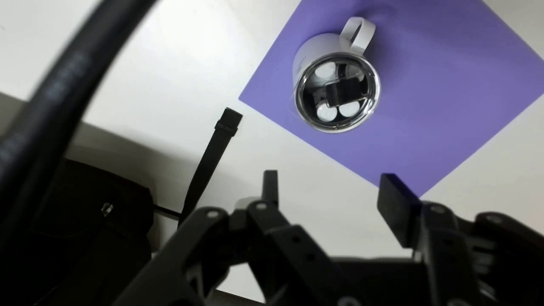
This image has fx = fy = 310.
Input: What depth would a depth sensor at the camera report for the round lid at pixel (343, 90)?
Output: The depth is 32.4cm.
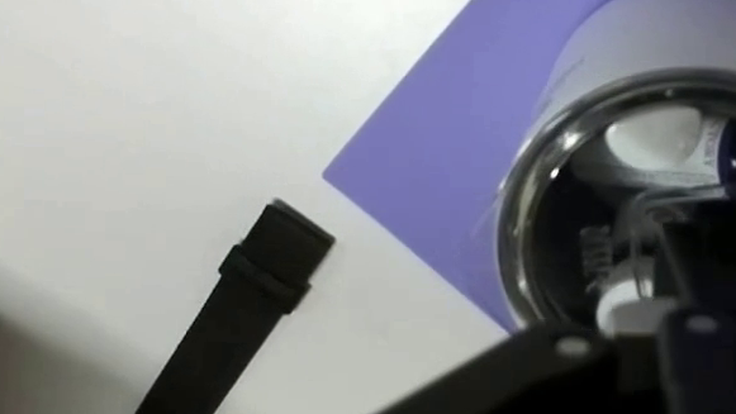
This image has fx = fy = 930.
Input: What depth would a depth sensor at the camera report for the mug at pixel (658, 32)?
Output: The depth is 20.9cm.
